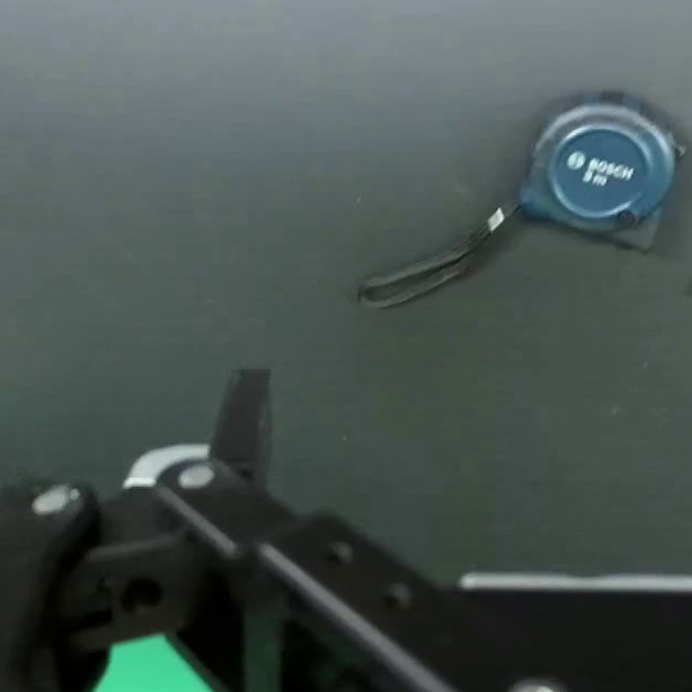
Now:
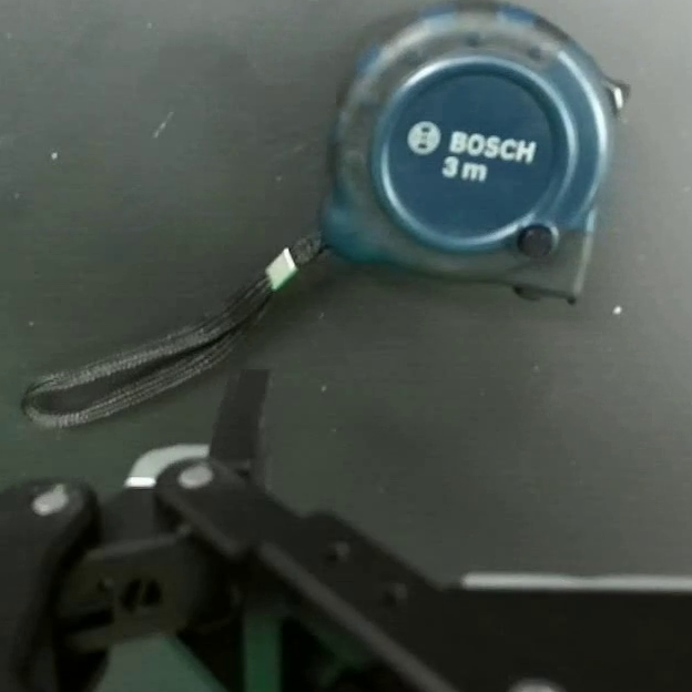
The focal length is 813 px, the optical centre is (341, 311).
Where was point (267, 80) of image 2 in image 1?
out of view
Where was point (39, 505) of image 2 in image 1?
on the gripper
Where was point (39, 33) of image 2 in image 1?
out of view
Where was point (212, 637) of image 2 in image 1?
on the gripper
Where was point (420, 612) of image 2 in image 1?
on the gripper
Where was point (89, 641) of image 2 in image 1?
on the gripper
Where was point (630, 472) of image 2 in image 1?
out of view
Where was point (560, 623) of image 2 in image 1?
on the gripper
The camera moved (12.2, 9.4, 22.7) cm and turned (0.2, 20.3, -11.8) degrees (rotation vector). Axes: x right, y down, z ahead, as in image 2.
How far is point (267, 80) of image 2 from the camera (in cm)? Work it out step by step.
Same point in image 1: out of view, so can't triangulate
Depth ≈ 20.1 cm
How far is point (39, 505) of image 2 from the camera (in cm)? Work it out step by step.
Same point in image 1: it moves with the camera, so can't triangulate
Depth ≈ 10.4 cm
